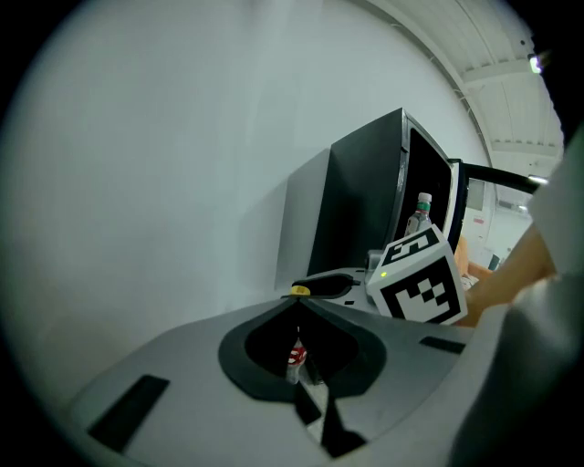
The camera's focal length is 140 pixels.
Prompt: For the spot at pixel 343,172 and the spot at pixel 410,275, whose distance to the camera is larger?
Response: spot at pixel 343,172

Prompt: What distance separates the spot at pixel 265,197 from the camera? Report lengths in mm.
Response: 455

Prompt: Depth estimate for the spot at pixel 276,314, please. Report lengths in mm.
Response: 79

